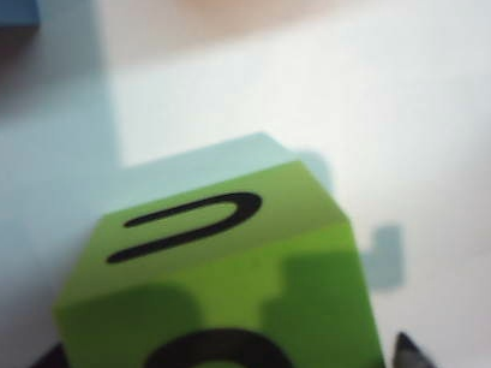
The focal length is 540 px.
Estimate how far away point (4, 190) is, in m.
0.132
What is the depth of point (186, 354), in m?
0.091
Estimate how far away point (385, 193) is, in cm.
14.7
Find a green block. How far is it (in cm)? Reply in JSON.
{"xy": [214, 301], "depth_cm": 9.0}
